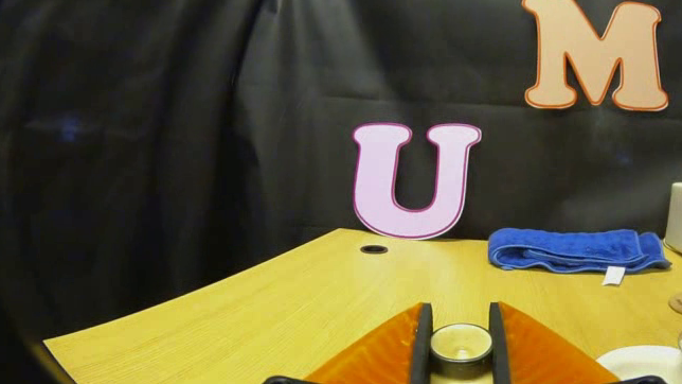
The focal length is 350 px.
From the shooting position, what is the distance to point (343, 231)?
2.986 feet

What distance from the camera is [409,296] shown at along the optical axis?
1.490ft

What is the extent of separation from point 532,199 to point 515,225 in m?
0.09

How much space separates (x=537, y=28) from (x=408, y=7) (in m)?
0.39

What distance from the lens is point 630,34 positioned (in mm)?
565

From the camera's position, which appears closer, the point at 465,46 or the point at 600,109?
the point at 600,109

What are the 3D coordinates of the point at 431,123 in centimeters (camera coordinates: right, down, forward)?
(23.7, -20.7, 86.0)

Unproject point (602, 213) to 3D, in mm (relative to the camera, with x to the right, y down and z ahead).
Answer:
(661, 85, 687)

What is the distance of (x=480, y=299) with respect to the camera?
42.7 cm

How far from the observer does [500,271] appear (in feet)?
1.79

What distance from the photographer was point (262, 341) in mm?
315

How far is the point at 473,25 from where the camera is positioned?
2.500ft

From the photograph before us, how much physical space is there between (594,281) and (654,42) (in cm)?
78.7

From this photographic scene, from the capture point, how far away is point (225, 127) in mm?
977

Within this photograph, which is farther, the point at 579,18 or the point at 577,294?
the point at 579,18

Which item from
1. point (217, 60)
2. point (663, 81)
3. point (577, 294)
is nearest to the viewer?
point (577, 294)

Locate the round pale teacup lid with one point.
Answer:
(460,344)

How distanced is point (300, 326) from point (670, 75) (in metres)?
1.08
